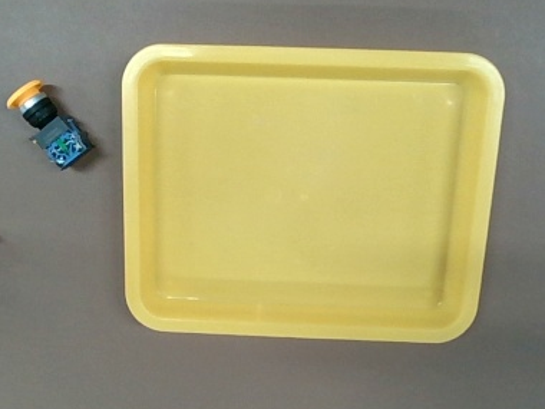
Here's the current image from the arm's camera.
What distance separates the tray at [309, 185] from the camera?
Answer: Around 52.6 cm.
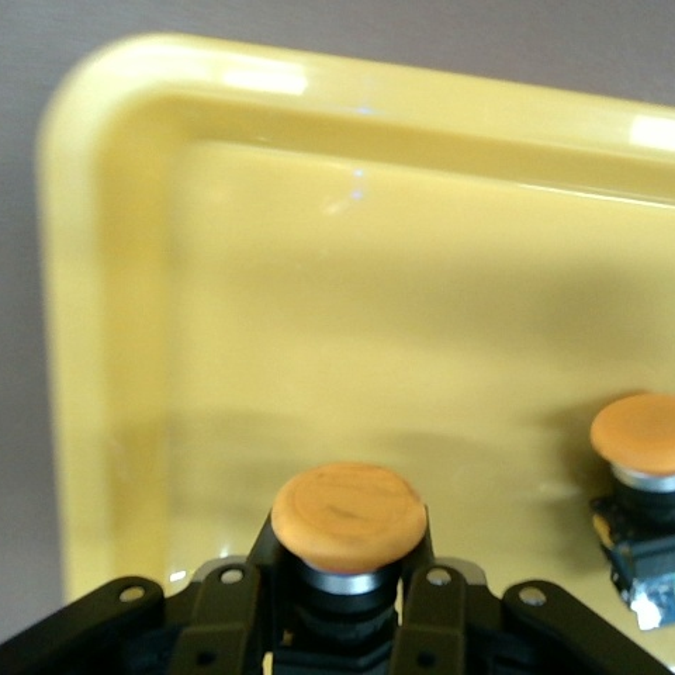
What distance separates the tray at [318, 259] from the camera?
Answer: Around 17.8 cm.
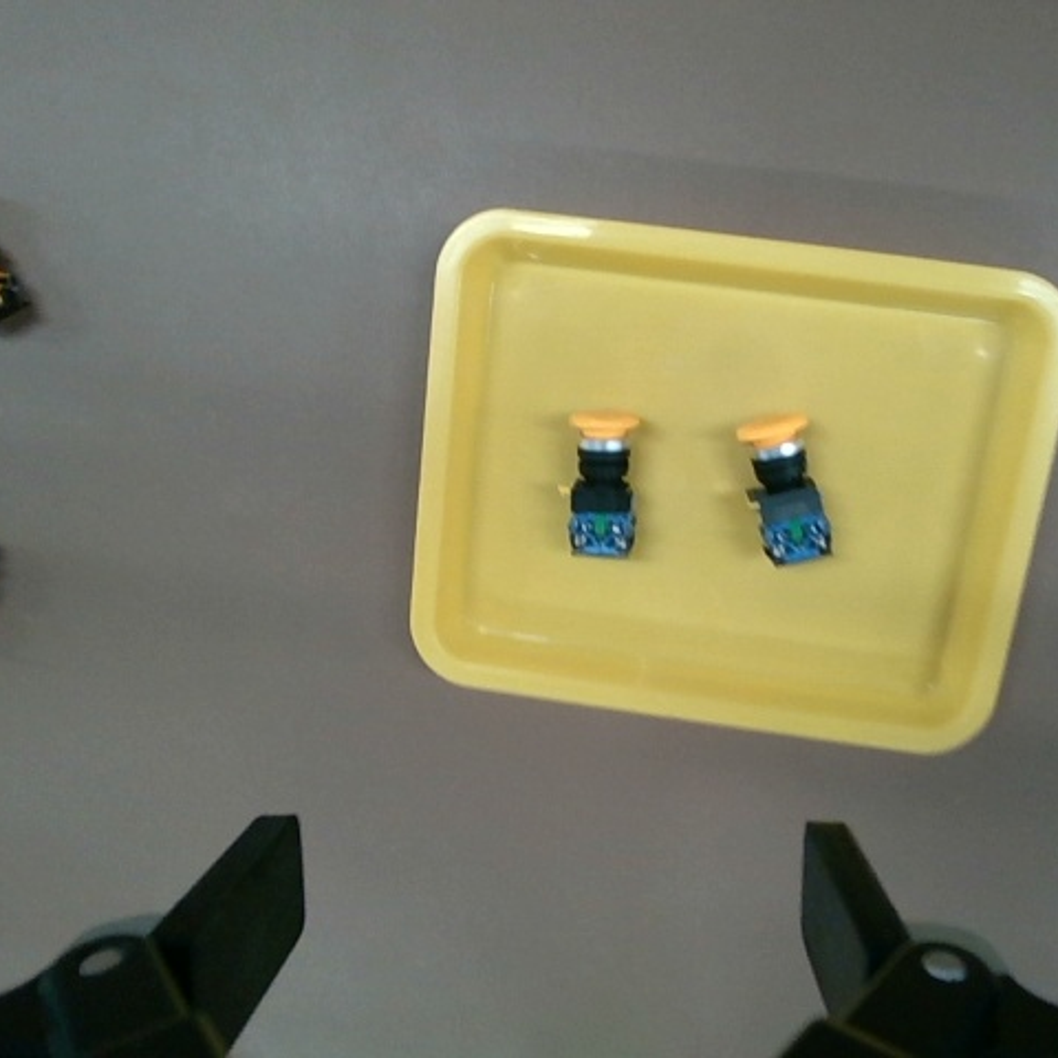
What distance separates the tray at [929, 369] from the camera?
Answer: Around 46.3 cm.
